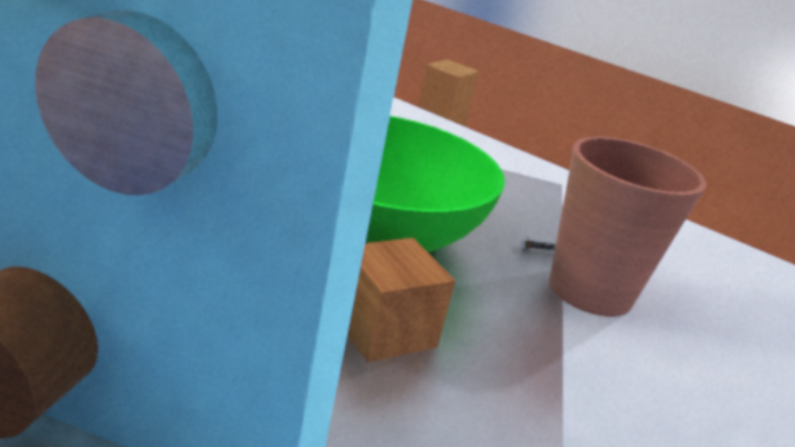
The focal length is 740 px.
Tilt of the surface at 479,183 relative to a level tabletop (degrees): 69 deg
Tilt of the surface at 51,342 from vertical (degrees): 33 deg
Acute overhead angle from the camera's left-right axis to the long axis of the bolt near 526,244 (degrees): 7 deg
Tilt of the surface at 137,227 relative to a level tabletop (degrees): 90 deg
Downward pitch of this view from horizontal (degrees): 28 deg
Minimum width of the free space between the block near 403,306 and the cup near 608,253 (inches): 3.5 in
